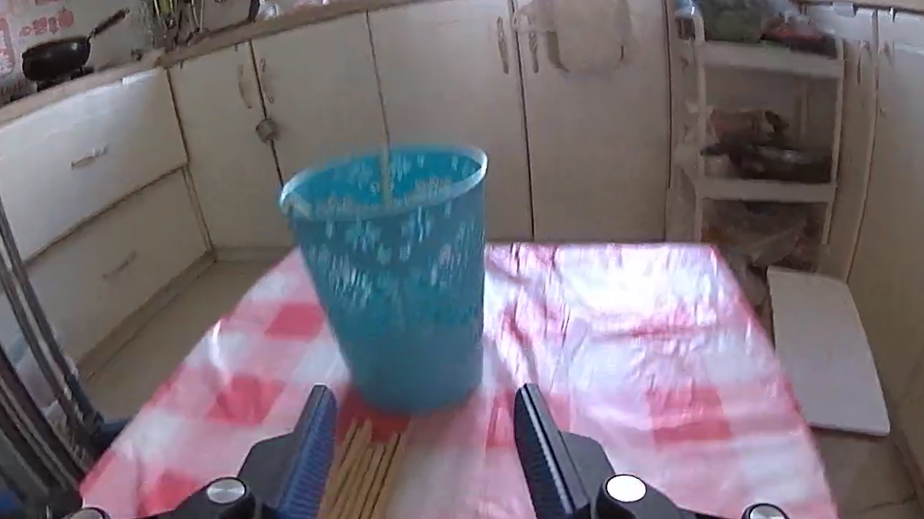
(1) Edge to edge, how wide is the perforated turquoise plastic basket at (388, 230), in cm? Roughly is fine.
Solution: Probably around 11 cm.
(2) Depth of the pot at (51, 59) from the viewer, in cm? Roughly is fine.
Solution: Roughly 109 cm from the viewpoint.
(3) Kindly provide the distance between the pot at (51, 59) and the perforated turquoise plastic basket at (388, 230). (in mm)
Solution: ~1596 mm
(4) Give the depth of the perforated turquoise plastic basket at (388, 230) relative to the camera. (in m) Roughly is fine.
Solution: 0.25 m.
